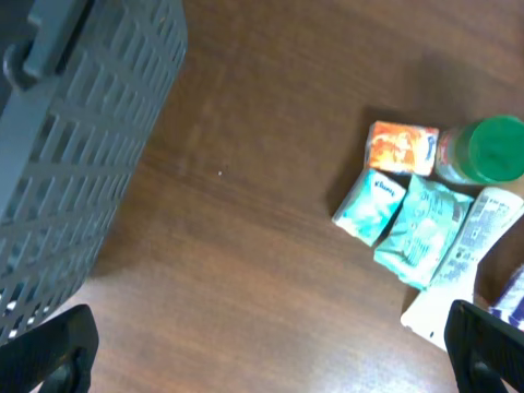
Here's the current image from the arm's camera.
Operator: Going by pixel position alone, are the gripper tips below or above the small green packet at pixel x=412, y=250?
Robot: The gripper tips appear below the small green packet at pixel x=412, y=250 in the 2D image.
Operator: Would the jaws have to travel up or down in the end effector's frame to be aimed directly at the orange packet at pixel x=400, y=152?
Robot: For pointing at the orange packet at pixel x=400, y=152, the required vertical shift in the tool frame is down.
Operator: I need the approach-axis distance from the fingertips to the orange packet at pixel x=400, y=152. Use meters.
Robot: 0.308 m along the approach axis.
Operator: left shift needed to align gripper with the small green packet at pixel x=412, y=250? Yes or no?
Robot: No
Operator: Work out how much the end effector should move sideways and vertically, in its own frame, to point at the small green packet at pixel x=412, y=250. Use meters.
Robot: The gripper should go 0.150 m right and 0.149 m down.
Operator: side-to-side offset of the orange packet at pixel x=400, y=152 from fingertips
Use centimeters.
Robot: Roughly 14.0 cm right.
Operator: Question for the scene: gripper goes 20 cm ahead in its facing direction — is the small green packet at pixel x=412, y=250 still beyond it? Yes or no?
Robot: Yes
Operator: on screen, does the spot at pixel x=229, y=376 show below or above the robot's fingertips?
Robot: The spot at pixel x=229, y=376 appears below the robot's fingertips in the photo.
